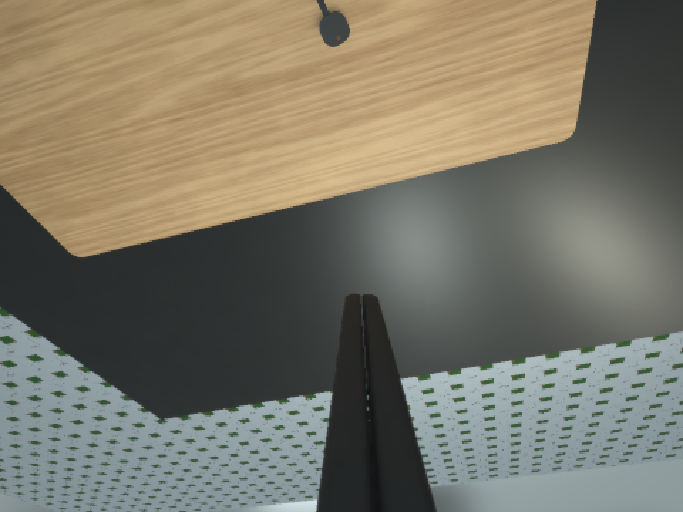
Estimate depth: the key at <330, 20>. 26.5 centimeters.
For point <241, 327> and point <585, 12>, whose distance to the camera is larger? Point <241, 327>.
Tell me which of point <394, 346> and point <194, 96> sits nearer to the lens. Point <194, 96>.
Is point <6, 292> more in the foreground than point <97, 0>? No.
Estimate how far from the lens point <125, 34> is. 26.7 centimeters.
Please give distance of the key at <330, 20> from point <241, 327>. 42.8 centimeters.
